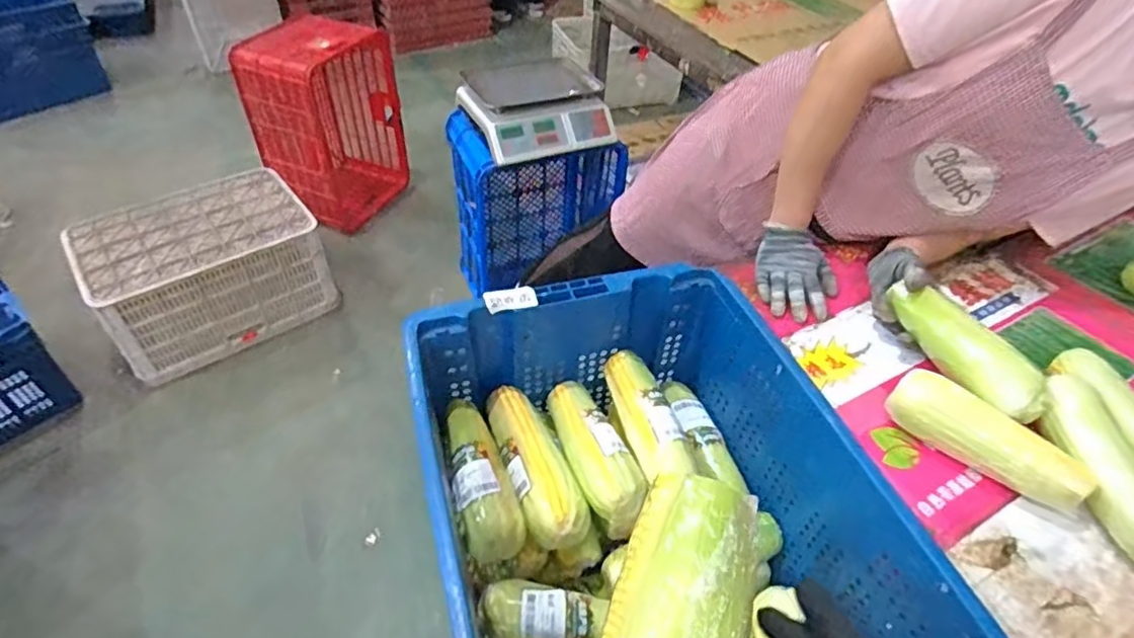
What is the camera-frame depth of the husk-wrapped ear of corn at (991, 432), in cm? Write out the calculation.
Opposite edges: (896, 386), (1083, 502)
Actual span parallel to the image plane ≈ 22.8 cm
Span in the image = sqrt((1083 - 896)^2 + (502 - 386)^2) = 220 px
Focal length ≈ 610 px
Distance = focal length * actual span / span in the image = 610 * 22.8 / 220 = 63.2 cm
